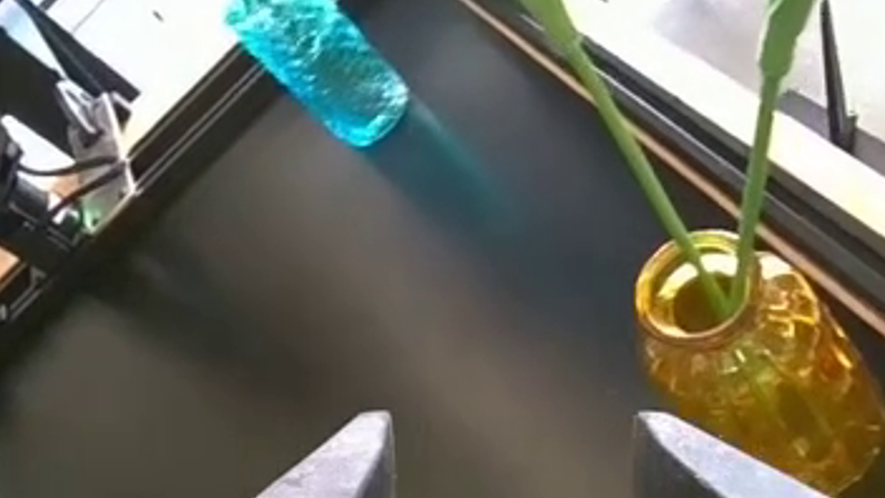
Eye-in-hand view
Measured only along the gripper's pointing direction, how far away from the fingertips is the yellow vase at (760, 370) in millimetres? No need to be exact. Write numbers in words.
One hundred twelve millimetres.
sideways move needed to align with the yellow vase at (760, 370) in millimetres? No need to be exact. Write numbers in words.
Right seventy-five millimetres.
